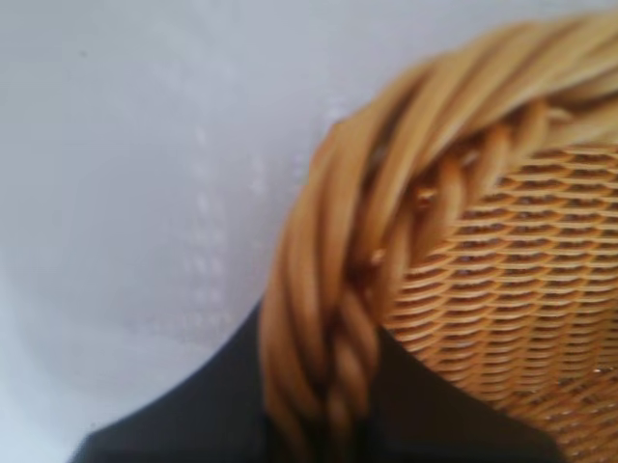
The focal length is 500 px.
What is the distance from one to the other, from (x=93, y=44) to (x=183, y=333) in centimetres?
9.7

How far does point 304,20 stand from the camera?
0.14 m

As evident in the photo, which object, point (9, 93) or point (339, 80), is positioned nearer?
point (9, 93)

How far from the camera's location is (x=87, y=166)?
14.3 centimetres

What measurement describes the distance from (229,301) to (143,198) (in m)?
0.05

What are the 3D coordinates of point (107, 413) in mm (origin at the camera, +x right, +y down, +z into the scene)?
(-75, 70, 181)

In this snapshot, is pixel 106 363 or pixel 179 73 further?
pixel 106 363

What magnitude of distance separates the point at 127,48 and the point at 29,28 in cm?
2.3

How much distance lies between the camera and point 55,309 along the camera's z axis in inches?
6.24

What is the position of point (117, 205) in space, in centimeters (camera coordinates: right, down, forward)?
(-5.9, -0.4, 15.0)

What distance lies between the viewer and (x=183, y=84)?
0.14m

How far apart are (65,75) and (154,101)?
23 millimetres

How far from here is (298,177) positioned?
16.2cm

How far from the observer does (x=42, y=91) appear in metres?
0.13

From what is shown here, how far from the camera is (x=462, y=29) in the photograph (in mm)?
156

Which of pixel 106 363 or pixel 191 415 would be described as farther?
pixel 106 363

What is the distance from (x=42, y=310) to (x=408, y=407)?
133 mm

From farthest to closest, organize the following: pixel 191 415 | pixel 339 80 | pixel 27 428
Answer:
pixel 27 428 → pixel 339 80 → pixel 191 415

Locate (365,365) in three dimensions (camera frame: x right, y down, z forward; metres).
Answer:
(0.008, 0.024, 0.082)

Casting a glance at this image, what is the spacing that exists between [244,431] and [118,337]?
125 millimetres

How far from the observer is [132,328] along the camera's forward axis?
0.17 m

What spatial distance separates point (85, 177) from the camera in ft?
0.47

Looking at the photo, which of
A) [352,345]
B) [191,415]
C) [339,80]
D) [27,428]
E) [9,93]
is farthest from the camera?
[27,428]
